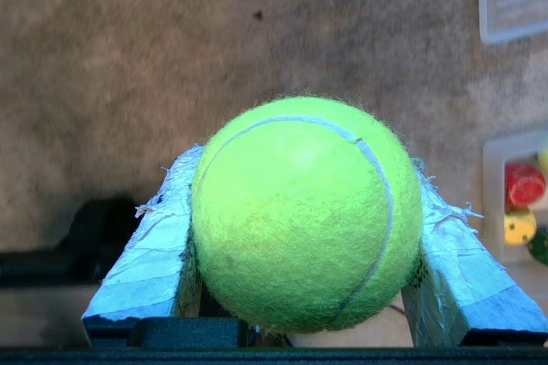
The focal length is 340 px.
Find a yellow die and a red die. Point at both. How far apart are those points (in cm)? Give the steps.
Yellow die: at (520, 225), depth ≈ 51.7 cm
Red die: at (524, 183), depth ≈ 48.8 cm
Gap across the image ≈ 6.5 cm
Depth gap = 51.7 - 48.8 = 2.9 cm
Distance = √(gap across the image² + depth gap²) = √(6.5² + 2.9²) = 7.1 cm
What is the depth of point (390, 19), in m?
0.457
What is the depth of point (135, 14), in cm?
48.7
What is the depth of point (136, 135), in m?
0.568
